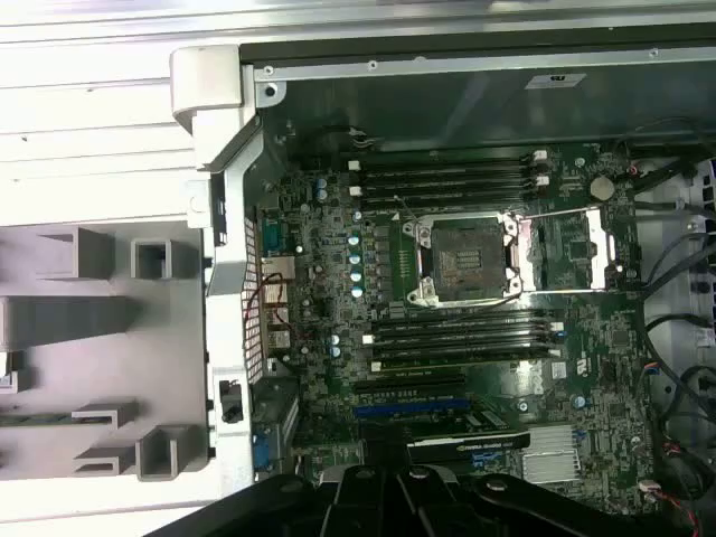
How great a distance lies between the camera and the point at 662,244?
0.38 metres

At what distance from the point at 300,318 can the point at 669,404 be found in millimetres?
320

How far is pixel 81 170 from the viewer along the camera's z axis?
376 millimetres

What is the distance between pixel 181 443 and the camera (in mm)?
337

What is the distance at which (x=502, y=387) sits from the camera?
357 millimetres

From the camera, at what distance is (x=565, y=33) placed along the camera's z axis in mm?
213

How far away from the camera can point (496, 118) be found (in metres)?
0.31

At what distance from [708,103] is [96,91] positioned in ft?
1.55

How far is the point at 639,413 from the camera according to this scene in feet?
1.17

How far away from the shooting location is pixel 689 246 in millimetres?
378

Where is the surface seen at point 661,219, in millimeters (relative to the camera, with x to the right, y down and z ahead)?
(264, -48, 379)

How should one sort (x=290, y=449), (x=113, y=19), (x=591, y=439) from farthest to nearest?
(x=113, y=19), (x=591, y=439), (x=290, y=449)

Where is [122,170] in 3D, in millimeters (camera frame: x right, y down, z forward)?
(-200, -89, 376)

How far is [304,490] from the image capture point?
0.10m

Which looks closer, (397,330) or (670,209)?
(397,330)

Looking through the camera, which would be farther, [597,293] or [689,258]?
[597,293]

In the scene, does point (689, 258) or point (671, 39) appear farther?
point (689, 258)

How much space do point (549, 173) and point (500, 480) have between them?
0.31 metres

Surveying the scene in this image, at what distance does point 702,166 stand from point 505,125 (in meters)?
0.19

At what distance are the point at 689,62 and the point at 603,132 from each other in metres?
0.13

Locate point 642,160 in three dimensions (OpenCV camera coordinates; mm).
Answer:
(250, -100, 382)

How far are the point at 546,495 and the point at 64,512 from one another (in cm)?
41.4

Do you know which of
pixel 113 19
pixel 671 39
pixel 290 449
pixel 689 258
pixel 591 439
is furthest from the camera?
pixel 113 19
